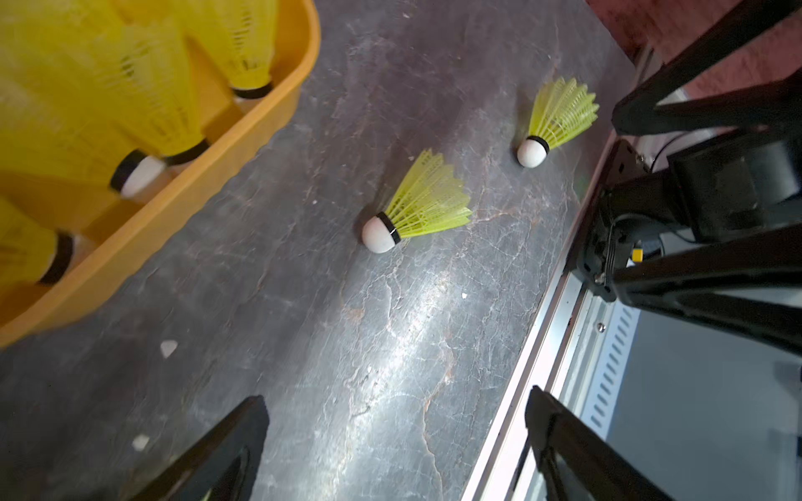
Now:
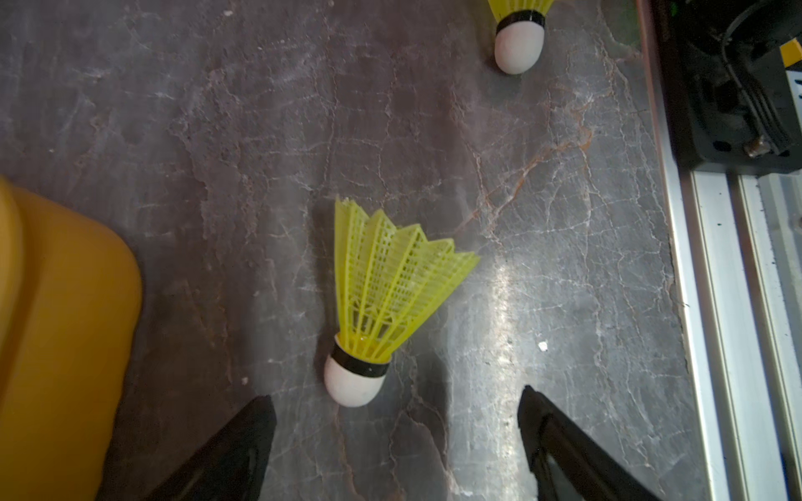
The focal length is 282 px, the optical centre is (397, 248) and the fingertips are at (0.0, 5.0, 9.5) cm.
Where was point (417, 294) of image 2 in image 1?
[441, 212]
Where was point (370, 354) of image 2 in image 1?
[399, 227]
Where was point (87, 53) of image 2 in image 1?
out of view
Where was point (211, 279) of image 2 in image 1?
[324, 139]
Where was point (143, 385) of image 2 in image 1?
[259, 161]
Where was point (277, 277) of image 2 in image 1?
[359, 165]
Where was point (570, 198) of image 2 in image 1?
[513, 241]
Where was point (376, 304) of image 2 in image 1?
[420, 204]
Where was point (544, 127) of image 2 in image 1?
[520, 200]
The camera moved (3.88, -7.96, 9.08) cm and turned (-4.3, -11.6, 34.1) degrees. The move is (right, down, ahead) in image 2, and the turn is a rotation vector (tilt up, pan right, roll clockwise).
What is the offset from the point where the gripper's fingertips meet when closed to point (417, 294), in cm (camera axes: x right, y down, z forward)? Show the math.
In image 1: (441, 212)
Lens distortion: small
With the camera's turn undone = (441, 212) rotated by (4.3, 11.6, -34.1) degrees = (463, 152)
Parallax in y = 152 − 294 = -142 px
Pixels from centre = 152 − 248 = -96 px
Depth = (focal length × move down − pixels from centre × move ahead) / parallax = (282 × (-7.96) − (-96) × 9.08) / (-142) = (-2244.72 − (-871.68)) / (-142) = -1373.04 / (-142) = 9.7 cm
Right of the camera = (x − centre x) × depth / focal length = (417 − 397) × 9.7 / 282 = 0.7 cm
Down from the camera = (y − centre y) × depth / focal length = (294 − 248) × 9.7 / 282 = 1.6 cm
Offset = (right, down, depth) − fingertips = (0.7, 1.6, 9.7) − (0.0, 5.0, 9.5) = (0.7, -3.4, 0.2) cm
Is that point where the fingertips would close? no
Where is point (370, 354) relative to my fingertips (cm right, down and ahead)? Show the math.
In image 1: (399, 227)
Lens distortion: small
With the camera's turn undone = (399, 227) rotated by (4.3, 11.6, -34.1) degrees = (435, 192)
Parallax in y = 192 − 354 = -162 px
Pixels from centre = 192 − 248 = -56 px
Depth = (focal length × move down − pixels from centre × move ahead) / parallax = (282 × (-7.96) − (-56) × 9.08) / (-162) = (-2244.72 − (-508.48)) / (-162) = -1736.24 / (-162) = 10.7 cm
Right of the camera ≈ -1.0 cm
Down from the camera ≈ 3.8 cm
Offset = (right, down, depth) − fingertips = (-1.0, 3.8, 10.7) − (0.0, 5.0, 9.5) = (-1.0, -1.2, 1.2) cm
Is that point where the fingertips would close? no
